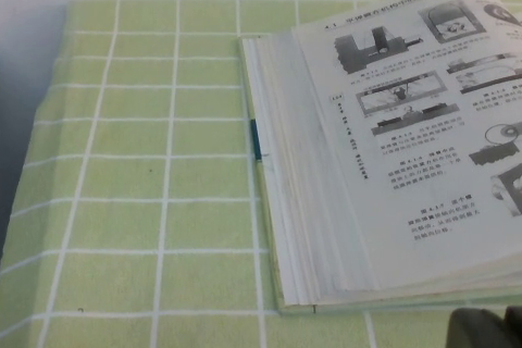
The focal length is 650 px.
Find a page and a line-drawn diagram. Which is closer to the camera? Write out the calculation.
Page: at (458, 127), depth ~ 38.7 cm
Line-drawn diagram: at (402, 91), depth ~ 43.2 cm
Depths: 38.7 < 43.2
Answer: page
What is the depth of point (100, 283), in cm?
34.1
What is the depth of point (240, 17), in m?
0.581
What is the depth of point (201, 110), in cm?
47.1
